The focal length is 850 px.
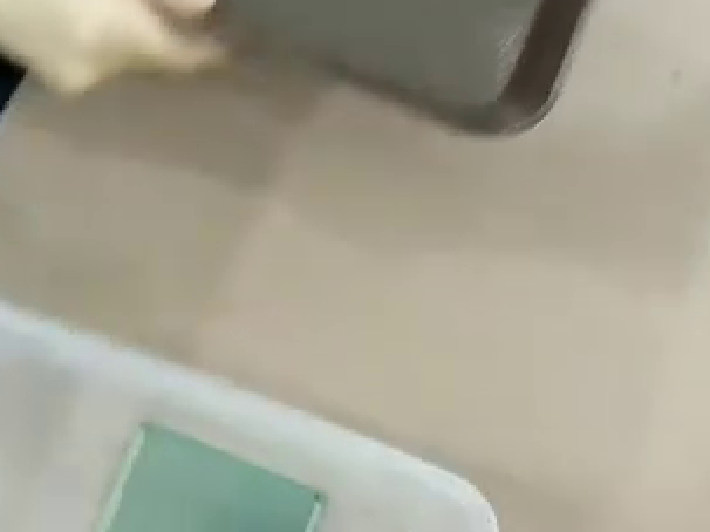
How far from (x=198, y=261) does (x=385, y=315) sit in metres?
0.121

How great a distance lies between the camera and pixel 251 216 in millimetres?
527

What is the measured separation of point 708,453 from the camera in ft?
1.729

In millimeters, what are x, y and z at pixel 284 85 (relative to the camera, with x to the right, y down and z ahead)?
(-46, -120, 552)

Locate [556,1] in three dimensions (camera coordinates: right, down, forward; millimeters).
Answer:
(93, -124, 374)

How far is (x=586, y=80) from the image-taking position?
0.581 meters

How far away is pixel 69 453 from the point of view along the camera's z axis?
1.568ft

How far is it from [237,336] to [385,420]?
0.338ft

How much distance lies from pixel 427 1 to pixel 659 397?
0.306 m

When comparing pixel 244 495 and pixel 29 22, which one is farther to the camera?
pixel 244 495

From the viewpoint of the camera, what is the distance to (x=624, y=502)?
511 mm

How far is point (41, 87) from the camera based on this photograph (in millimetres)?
532

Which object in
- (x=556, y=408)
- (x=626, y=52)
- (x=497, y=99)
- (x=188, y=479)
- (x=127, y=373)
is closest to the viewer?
(x=497, y=99)

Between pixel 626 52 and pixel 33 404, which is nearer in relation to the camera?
pixel 33 404

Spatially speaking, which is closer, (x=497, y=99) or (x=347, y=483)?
(x=497, y=99)

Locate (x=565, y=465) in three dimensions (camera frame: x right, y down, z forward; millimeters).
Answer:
(134, 125, 512)

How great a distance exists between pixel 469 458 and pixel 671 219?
222 mm

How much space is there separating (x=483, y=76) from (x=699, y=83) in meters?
0.304

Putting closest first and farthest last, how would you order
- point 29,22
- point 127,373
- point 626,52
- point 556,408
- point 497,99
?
1. point 29,22
2. point 497,99
3. point 127,373
4. point 556,408
5. point 626,52

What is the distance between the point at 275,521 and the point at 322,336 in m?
0.115

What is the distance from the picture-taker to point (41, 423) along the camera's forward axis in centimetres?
48.0

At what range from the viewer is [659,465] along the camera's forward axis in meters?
0.520

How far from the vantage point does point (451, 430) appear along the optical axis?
50.9cm
